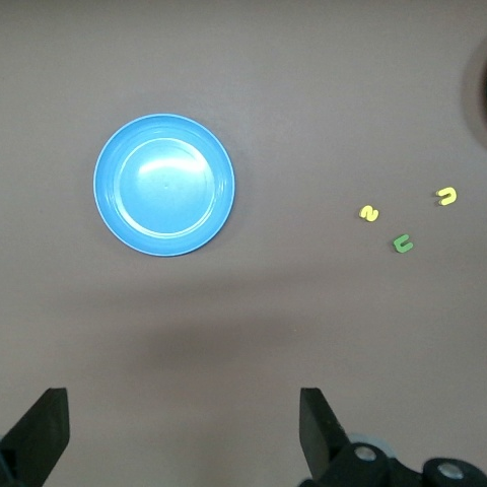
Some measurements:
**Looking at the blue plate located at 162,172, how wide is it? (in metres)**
0.195 m

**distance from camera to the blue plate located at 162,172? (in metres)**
0.566 m

